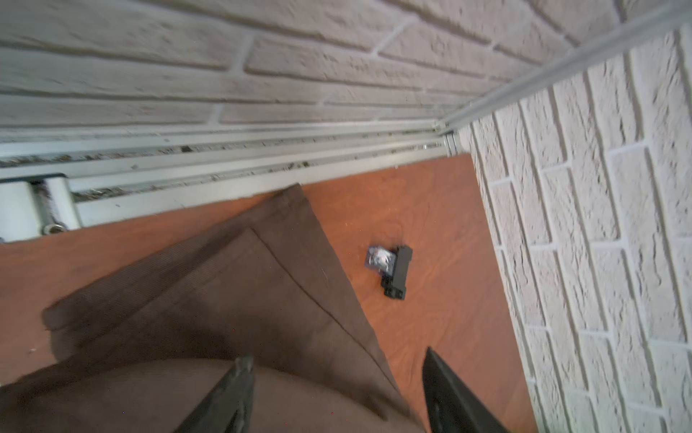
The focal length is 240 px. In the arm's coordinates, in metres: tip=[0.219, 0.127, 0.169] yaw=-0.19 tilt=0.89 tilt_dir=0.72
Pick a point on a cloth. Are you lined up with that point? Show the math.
Cloth: pixel (246, 291)
Going straight down, the gripper lands at: (236, 310)
Gap right in the image ≈ 0.008 m
Gap up in the image ≈ 0.016 m
Image right, in the arm's axes = (cos(yaw), sin(yaw)) = (cos(-0.19), sin(-0.19)) = (0.982, -0.189)
Image up, in the arm's axes = (-sin(yaw), cos(yaw)) = (0.189, 0.982)
Move = gap right × image right + gap up × image up = 0.008 × (0.982, -0.189) + 0.016 × (0.189, 0.982) = (0.011, 0.014) m
New position = tip + move = (0.219, 0.127) + (0.011, 0.014) = (0.230, 0.141) m
Length of the move = √(0.011² + 0.014²) = 0.018 m
Lined up (within 0.02 m)? 0.018 < 0.02, so yes
